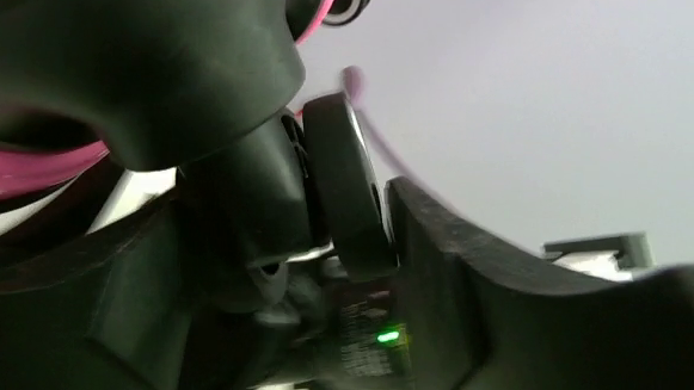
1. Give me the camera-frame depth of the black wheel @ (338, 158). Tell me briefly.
The camera is 123 mm from the black wheel @ (338, 158).
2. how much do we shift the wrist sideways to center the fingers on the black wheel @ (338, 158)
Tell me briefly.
Around 12 mm right.
